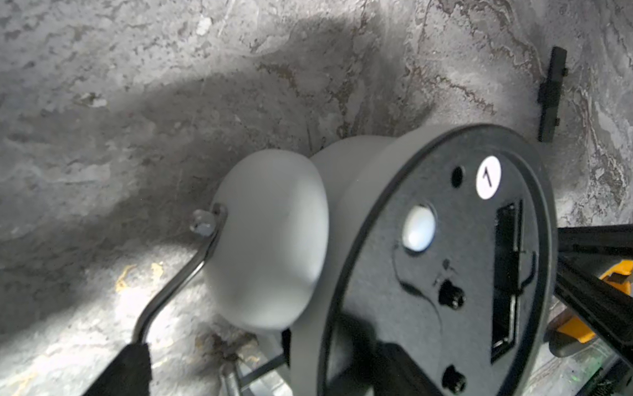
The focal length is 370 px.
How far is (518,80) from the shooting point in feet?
0.757

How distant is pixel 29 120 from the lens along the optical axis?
8.7 centimetres

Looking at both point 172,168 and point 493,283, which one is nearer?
point 172,168

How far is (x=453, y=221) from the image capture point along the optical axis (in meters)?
0.120

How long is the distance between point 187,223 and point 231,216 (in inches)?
1.10

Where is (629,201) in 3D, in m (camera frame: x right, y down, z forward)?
(0.283, 0.000, 0.388)

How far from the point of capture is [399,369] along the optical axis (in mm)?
90

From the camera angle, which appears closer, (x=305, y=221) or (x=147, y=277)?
(x=305, y=221)

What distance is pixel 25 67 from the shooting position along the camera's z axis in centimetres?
8.4

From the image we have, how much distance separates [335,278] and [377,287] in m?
0.013

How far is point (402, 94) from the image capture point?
6.78 inches

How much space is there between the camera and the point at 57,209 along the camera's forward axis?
3.76 inches

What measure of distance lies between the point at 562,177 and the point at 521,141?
18.8 cm

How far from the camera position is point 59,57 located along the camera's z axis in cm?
8.8

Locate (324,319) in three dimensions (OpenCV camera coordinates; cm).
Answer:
(0.1, 2.8, 9.7)

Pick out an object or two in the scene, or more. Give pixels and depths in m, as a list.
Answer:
- table (29, 74): 0.084 m
- alarm (430, 282): 0.119 m

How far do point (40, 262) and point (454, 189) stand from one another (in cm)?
12.0

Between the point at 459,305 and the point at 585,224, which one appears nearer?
the point at 459,305
